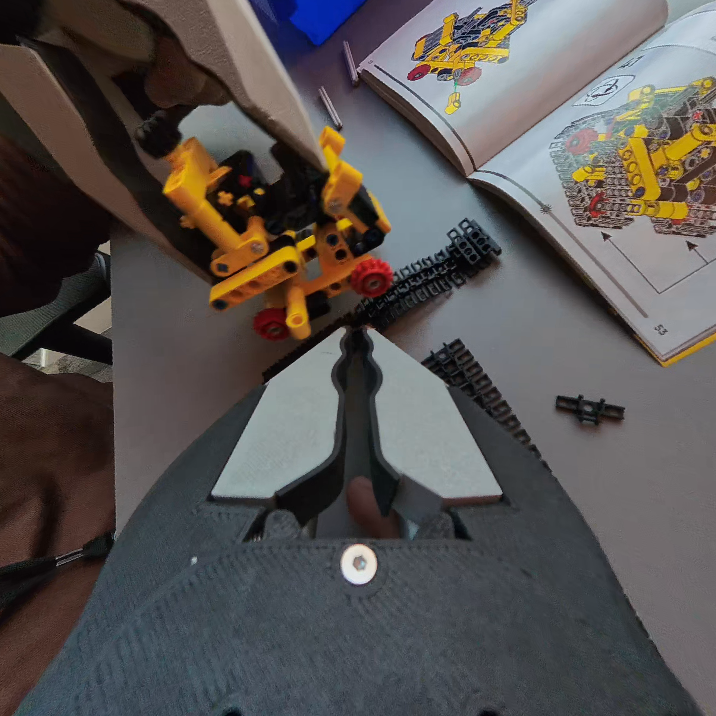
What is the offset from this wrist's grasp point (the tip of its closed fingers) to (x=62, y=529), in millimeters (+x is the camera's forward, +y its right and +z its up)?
(79, -228, -146)

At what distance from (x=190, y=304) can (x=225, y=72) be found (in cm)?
15.7

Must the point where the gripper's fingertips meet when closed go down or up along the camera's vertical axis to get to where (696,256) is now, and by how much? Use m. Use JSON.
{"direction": "up", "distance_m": 0.023}

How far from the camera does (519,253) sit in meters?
0.138

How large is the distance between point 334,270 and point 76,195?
0.269 meters

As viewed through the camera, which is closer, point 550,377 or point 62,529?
point 550,377

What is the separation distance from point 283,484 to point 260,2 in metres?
0.298

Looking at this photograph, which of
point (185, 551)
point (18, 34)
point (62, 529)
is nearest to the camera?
point (185, 551)

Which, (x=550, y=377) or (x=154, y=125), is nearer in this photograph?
(x=154, y=125)

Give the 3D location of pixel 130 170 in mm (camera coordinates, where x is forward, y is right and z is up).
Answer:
(115, -87, 72)

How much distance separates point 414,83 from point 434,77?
0.035 feet

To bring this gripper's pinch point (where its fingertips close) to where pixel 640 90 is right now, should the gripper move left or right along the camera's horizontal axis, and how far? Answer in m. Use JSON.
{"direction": "right", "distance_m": 0.111}

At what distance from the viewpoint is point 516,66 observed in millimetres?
142

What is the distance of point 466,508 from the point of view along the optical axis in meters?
0.063

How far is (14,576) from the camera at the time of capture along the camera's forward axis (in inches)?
7.87

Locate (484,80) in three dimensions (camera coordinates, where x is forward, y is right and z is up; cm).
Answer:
(14.6, 6.1, 13.5)

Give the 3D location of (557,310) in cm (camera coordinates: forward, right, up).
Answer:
(12.7, 8.4, 2.0)

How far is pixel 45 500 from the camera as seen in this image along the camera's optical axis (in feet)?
0.754

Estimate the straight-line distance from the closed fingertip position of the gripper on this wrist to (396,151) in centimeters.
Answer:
11.0

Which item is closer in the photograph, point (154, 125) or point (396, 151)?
point (154, 125)

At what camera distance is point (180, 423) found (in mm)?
191

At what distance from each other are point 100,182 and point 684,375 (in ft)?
0.741

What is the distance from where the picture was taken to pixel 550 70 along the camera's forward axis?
13.9 centimetres

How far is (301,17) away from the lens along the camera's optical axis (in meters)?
0.198

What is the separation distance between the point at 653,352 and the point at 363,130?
0.629ft

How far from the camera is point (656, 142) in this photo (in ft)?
0.368

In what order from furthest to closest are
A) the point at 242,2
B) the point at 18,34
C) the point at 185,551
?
the point at 18,34 → the point at 242,2 → the point at 185,551
